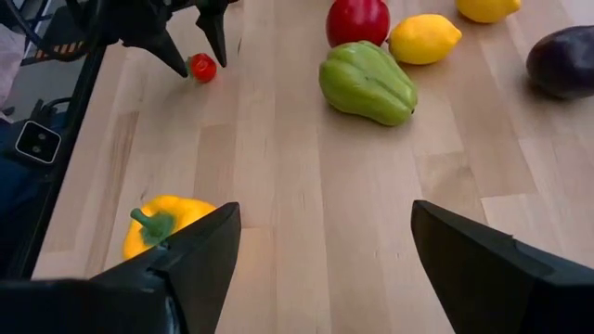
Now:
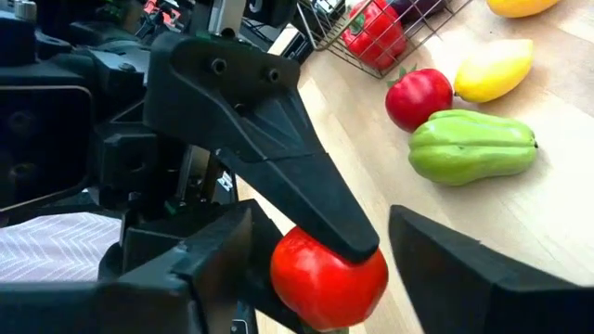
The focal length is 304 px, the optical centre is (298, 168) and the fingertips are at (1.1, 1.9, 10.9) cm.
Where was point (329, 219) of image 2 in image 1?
out of view
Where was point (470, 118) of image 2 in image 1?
[386, 59]
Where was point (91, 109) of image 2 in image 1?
out of view
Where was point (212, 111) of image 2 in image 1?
out of view
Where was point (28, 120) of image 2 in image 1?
out of view
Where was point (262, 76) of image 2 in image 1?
out of view
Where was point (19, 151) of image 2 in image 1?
out of view
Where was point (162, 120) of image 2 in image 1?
out of view
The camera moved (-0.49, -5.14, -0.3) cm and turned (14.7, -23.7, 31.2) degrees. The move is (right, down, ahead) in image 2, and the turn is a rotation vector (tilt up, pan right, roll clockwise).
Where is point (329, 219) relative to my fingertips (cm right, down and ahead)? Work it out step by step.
Match in image 1: out of view, so can't triangulate
Estimated depth ~ 8.4 cm
Right of the camera = (x - centre x) * depth / focal length = (329 - 298) * 8.4 / 304 = 0.9 cm
Down from the camera = (y - centre y) * depth / focal length = (219 - 168) * 8.4 / 304 = 1.4 cm
From the fingertips = (right, down, depth) - fingertips = (0.9, 1.4, 8.4) - (1.1, 1.9, 10.9) = (-0.2, -0.5, -2.5) cm
Would closing now pinch that exact spot? maybe
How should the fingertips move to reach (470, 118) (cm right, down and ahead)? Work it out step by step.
Match in image 1: (386, 59)
Lens distortion: small
Without the rotation = (386, 59) rotated by (-14.7, 23.7, -31.2) degrees = (466, 59)
Disparity in y = 59 - 118 = -59 px
Pixels from centre = 59 - 168 = -109 px
Depth = (focal length * move down - pixels from centre * move ahead) / disparity = (304 * (-5.14) - (-109) * (-0.3)) / (-59) = (-1562.56 - 32.7) / (-59) = -1595.26 / (-59) = 27.0 cm
Right of the camera = (x - centre x) * depth / focal length = (470 - 298) * 27.0 / 304 = 15.3 cm
Down from the camera = (y - centre y) * depth / focal length = (118 - 168) * 27.0 / 304 = -4.4 cm
From the fingertips = (right, down, depth) - fingertips = (15.3, -4.4, 27.0) - (1.1, 1.9, 10.9) = (14.2, -6.3, 16.1) cm
Would closing now pinch that exact spot? no
